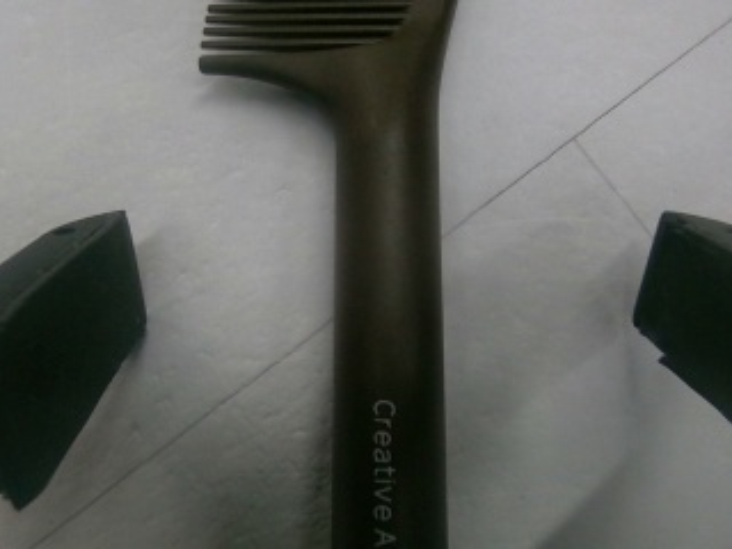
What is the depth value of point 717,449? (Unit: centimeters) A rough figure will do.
10 cm
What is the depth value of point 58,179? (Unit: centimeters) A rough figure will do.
9 cm
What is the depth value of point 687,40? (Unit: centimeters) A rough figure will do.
11 cm
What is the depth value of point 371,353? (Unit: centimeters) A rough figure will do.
7 cm
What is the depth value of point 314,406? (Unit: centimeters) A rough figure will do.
9 cm
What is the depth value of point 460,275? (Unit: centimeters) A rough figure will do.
10 cm
